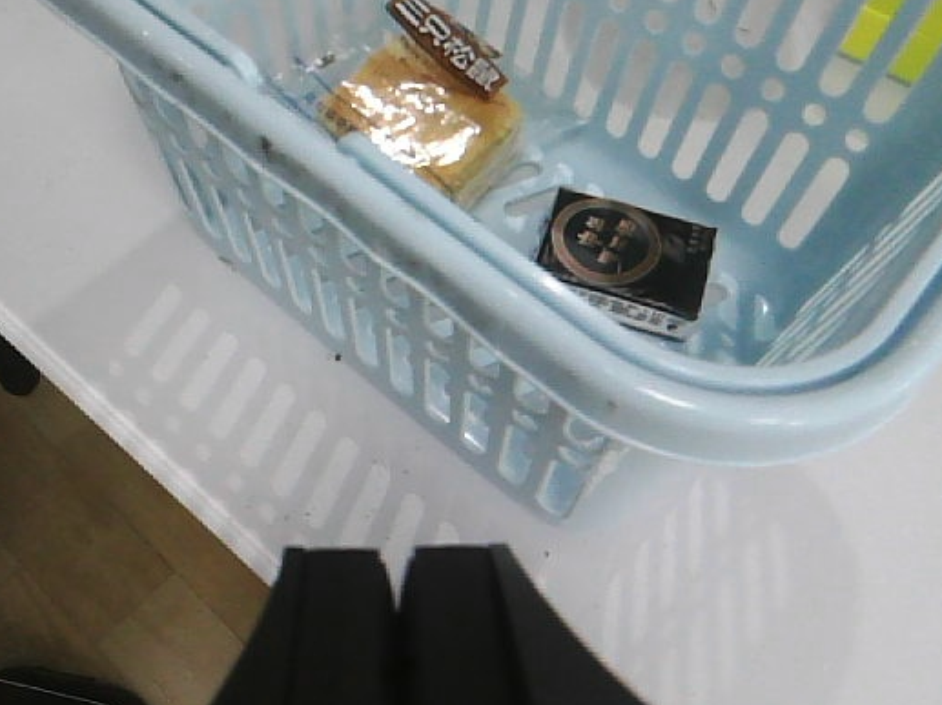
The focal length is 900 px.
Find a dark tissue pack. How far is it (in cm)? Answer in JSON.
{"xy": [634, 261], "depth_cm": 39.4}
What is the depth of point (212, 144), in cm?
32.0
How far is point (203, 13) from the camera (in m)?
0.383
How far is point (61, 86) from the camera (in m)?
0.485
